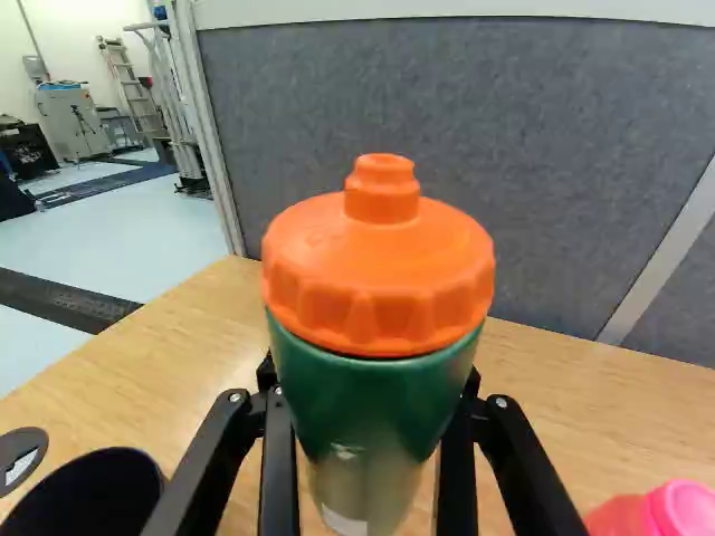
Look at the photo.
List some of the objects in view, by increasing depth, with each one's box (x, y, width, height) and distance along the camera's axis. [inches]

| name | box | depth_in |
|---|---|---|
| gray partition panel | [199, 19, 516, 319] | 15.0 |
| metal ladder | [123, 0, 85, 192] | 94.8 |
| metal ladder | [97, 36, 72, 110] | 208.6 |

